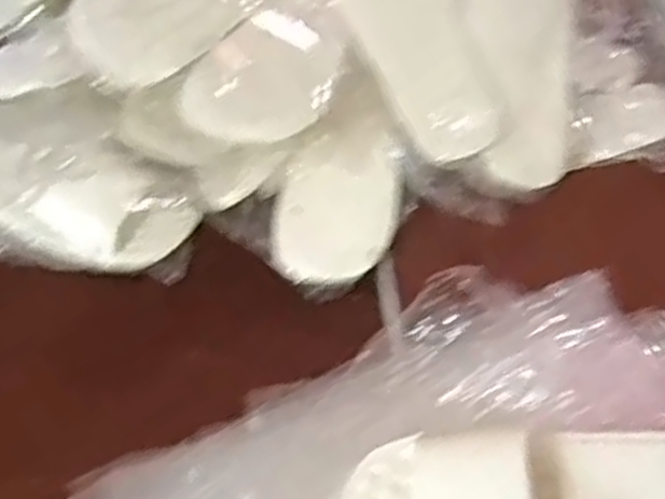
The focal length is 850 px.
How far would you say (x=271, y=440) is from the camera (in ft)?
1.976

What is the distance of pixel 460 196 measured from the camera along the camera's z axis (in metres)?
0.742

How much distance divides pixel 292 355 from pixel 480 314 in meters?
0.174

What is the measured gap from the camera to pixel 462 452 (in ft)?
1.749

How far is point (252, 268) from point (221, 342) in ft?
0.220

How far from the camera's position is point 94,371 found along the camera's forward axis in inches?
28.32

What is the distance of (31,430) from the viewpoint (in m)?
0.695

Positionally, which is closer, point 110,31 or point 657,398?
point 657,398

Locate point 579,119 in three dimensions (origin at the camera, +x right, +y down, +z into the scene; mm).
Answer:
(239, -124, 817)

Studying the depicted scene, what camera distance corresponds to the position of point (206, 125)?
726 millimetres

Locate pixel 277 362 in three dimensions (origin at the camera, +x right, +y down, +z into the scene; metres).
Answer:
(-0.044, 0.095, 0.707)

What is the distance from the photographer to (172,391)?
27.88 inches

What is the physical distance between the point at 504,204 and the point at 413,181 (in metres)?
0.085

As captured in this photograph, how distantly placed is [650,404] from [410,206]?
26.3cm

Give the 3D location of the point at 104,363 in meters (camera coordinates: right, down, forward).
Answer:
(-0.187, 0.097, 0.722)

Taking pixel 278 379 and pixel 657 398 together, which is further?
pixel 278 379

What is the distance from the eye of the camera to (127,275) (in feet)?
2.476

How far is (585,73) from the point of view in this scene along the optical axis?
831mm

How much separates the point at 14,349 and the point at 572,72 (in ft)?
1.851

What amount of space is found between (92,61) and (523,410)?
43.5 centimetres
